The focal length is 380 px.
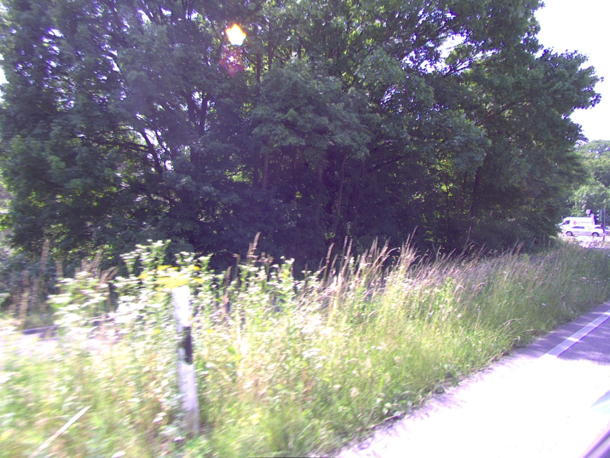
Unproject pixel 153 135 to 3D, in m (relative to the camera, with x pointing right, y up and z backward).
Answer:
(-5.06, 2.99, -12.42)

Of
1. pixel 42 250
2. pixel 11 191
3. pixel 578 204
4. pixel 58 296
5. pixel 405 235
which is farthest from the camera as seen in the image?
pixel 578 204

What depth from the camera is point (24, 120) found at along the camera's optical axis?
337 inches

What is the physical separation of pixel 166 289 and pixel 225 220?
2.61m

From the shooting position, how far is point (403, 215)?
1867cm

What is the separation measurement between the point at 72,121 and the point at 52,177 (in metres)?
1.23

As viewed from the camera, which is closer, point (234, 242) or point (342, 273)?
point (234, 242)

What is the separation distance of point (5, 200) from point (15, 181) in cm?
119

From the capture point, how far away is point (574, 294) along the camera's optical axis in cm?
737

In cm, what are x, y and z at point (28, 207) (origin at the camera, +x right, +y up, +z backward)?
(-753, 56, -1006)

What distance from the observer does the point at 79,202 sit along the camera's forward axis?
343 inches

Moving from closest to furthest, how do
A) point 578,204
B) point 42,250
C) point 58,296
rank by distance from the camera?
point 58,296 < point 42,250 < point 578,204

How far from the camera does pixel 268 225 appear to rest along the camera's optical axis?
35.1 ft

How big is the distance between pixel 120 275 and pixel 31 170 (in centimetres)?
338

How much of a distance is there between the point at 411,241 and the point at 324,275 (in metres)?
6.36

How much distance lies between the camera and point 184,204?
10.2 meters

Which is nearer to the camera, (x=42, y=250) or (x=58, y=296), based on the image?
(x=58, y=296)

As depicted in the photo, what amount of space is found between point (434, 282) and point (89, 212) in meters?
8.49

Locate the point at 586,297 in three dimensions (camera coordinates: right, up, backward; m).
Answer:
(5.20, -1.21, -7.20)

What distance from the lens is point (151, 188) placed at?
949cm

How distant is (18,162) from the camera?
326 inches

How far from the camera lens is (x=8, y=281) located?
7299 mm

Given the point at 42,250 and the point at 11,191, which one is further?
the point at 11,191
